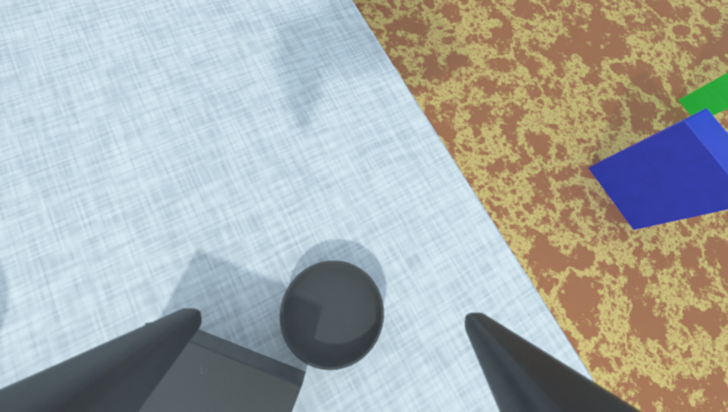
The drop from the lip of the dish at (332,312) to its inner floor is 0.7 centimeters.
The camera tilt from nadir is 17 degrees.
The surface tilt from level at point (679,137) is 90 degrees.
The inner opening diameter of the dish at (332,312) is 5.1 centimeters.
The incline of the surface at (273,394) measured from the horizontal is 0 degrees.
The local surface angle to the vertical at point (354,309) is 90 degrees.
